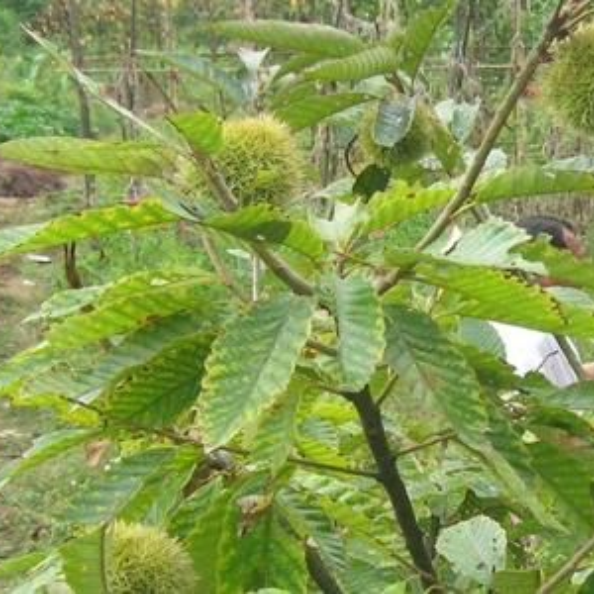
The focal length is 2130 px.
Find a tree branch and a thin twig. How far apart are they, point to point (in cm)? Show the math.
Tree branch: pixel (395, 486), depth ≈ 109.9 cm
Thin twig: pixel (204, 448), depth ≈ 105.5 cm
Gap across the image ≈ 9.6 cm
Depth gap = 109.9 - 105.5 = 4.4 cm
Distance = √(gap across the image² + depth gap²) = √(9.6² + 4.4²) = 10.6 cm
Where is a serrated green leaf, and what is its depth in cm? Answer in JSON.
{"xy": [507, 297], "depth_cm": 103.4}
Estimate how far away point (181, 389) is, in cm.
108.3
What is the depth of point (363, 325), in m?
0.998
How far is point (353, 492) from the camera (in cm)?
123.8
